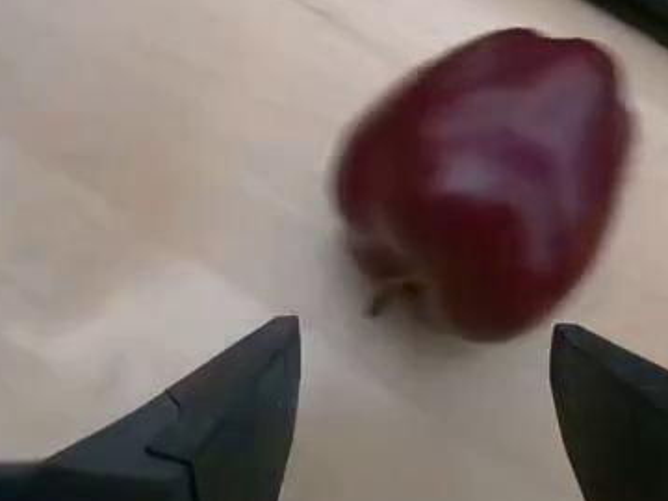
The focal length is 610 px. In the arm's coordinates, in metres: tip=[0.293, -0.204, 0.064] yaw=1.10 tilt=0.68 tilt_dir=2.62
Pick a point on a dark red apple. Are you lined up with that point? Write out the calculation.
Dark red apple: at (487, 182)
Spot straight below the gripper: (404, 379)
Offset right in the image ≈ 0.012 m
Offset up in the image ≈ 0.035 m
Image right, in the arm's axes = (cos(yaw), sin(yaw)) = (cos(1.10), sin(1.10)) = (0.454, 0.891)
Image up, in the arm's axes = (-sin(yaw), cos(yaw)) = (-0.891, 0.454)
Move = offset right × image right + offset up × image up = 0.012 × (0.454, 0.891) + 0.035 × (-0.891, 0.454) = (-0.026, 0.027) m
Target = tip + move = (0.293, -0.204) + (-0.026, 0.027) = (0.267, -0.177) m
Distance to move = √((-0.026)² + 0.027²) = 0.037 m
Lined up (within 0.02 m)? 0.037 ≥ 0.02, so no
